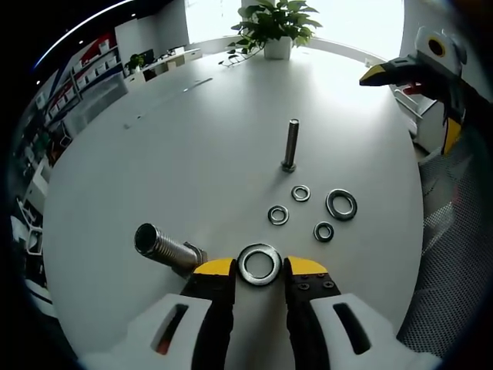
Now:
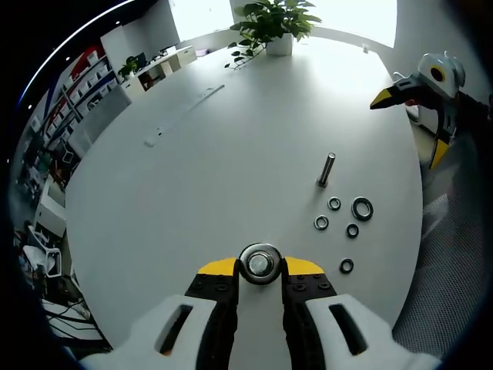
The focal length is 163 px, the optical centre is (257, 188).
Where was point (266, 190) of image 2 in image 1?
[217, 171]
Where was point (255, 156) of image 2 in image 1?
[217, 136]
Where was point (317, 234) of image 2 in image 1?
[270, 231]
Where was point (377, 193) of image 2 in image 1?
[363, 188]
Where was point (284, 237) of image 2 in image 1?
[224, 227]
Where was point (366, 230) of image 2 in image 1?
[344, 234]
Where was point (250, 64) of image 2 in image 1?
[245, 64]
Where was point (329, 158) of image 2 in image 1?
[291, 125]
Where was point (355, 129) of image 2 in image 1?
[341, 122]
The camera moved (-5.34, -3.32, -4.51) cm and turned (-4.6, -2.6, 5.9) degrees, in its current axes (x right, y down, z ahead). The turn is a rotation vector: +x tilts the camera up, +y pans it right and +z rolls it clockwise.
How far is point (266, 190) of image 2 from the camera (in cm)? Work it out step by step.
Same point in image 1: (217, 171)
Lens distortion: small
Corrected for the turn = (217, 171) rotated by (4.6, 2.6, -5.9) degrees = (222, 162)
Disparity in x = 222 - 266 = -44 px
Pixels from centre = 222 - 257 = -35 px
Depth = (focal length * move right - pixels from centre * move ahead) / disparity = (163 * (-5.34) - (-35) * (-4.51)) / (-44) = (-870.42 - 157.85) / (-44) = -1028.27 / (-44) = 23.4 cm
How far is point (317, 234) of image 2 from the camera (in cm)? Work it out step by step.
Same point in image 1: (270, 231)
Lens distortion: too large to triangulate
Estimated depth: about 18.9 cm
